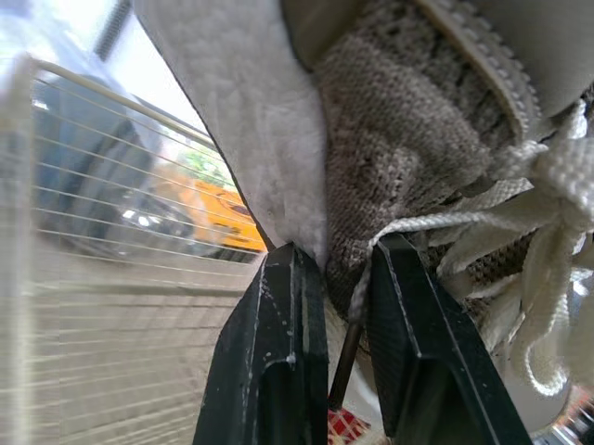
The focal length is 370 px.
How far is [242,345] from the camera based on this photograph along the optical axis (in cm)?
6.3

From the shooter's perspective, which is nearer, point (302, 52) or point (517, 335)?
point (302, 52)

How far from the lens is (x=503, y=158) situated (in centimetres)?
6.8

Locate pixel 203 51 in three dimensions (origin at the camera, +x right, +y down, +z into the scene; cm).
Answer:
(-2.1, -3.7, 7.8)

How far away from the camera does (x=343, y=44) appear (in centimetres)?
6.1

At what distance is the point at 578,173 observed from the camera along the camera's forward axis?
0.064 meters

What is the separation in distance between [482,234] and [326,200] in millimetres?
36

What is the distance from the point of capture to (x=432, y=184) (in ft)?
0.242

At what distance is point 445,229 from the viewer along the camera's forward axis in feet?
0.267

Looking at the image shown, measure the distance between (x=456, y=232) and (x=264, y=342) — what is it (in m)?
0.049

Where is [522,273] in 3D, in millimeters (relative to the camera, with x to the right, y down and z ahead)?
(54, 13, 89)

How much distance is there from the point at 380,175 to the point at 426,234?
23 millimetres

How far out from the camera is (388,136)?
2.53 inches

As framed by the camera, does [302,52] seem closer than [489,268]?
Yes

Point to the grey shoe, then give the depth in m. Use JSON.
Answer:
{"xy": [399, 138], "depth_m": 0.064}

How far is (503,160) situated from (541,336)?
0.161 ft

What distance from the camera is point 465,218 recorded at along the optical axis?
3.06 inches
